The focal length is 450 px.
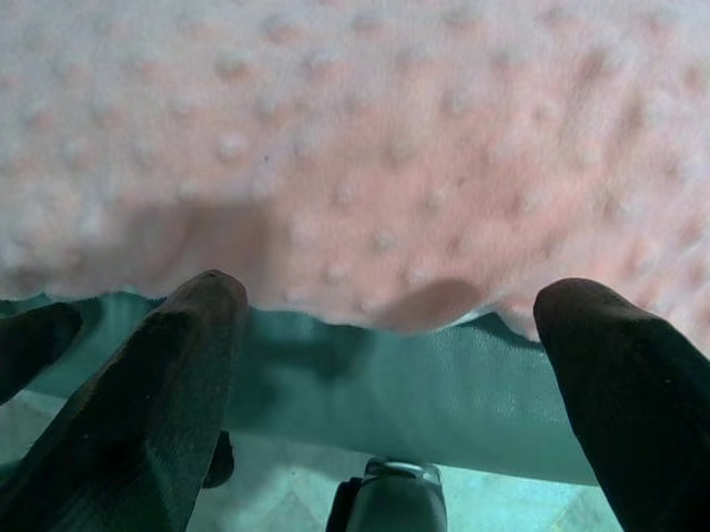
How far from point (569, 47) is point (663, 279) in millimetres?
70

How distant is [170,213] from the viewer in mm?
136

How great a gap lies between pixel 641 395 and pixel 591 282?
1.35 inches

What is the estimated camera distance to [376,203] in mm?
124

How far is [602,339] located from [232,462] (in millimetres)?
715

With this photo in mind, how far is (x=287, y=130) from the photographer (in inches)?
4.82

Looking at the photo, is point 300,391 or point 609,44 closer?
point 609,44

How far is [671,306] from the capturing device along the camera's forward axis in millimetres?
135

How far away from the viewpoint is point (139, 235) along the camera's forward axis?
14.1 centimetres

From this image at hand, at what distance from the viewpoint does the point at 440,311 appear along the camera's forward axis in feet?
0.44

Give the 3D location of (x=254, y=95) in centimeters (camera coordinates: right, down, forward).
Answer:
(-2.9, -4.6, 12.2)

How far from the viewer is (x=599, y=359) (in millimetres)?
79

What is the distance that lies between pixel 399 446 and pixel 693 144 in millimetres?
205

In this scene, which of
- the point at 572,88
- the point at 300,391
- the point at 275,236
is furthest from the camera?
the point at 300,391

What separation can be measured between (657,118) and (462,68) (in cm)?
5.0

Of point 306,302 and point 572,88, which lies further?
point 306,302

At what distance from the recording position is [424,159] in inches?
4.63

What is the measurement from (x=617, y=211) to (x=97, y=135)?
0.15 metres

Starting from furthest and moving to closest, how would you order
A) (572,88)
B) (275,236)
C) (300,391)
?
(300,391)
(275,236)
(572,88)

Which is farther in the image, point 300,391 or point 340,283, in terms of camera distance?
point 300,391

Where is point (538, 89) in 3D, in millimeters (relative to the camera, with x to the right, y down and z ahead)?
(45, -43, 112)

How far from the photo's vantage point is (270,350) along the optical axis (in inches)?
9.12

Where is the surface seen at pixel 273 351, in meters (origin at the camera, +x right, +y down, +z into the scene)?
(-0.044, 0.046, 0.232)
